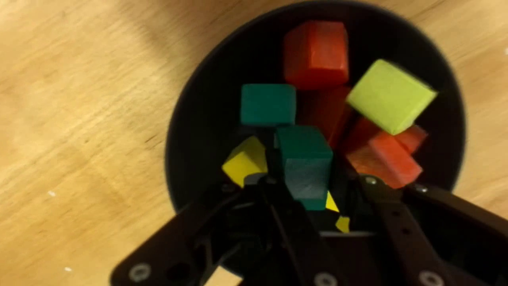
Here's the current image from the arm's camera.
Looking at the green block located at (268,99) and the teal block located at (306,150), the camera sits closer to the teal block.
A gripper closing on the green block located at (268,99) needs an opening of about 3cm.
